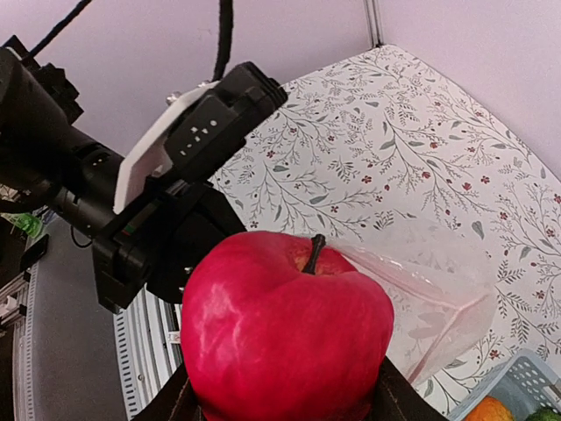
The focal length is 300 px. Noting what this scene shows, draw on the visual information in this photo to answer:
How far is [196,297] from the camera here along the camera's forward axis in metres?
0.077

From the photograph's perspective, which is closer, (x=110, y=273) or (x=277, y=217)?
(x=110, y=273)

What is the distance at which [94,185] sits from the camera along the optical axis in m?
0.145

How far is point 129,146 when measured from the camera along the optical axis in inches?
30.20

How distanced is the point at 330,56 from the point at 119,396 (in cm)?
95.8

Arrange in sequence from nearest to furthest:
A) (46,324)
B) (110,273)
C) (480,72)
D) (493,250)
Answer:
(110,273) < (493,250) < (480,72) < (46,324)

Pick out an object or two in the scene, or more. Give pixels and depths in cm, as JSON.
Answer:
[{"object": "red toy apple", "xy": [285, 330], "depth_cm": 6.7}]

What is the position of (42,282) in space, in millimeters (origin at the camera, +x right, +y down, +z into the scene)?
(-657, 205, 621)

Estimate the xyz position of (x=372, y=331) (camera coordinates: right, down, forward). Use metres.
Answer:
(0.024, 0.033, 0.073)

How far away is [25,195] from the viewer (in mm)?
122

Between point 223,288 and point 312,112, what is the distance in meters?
0.616

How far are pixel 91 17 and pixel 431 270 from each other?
829mm

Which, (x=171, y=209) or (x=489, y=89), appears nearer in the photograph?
(x=171, y=209)

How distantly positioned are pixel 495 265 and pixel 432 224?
0.118m

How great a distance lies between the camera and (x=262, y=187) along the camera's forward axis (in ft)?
1.840

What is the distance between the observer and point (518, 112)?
426 millimetres

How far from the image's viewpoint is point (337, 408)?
68 mm

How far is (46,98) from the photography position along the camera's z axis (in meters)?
0.112
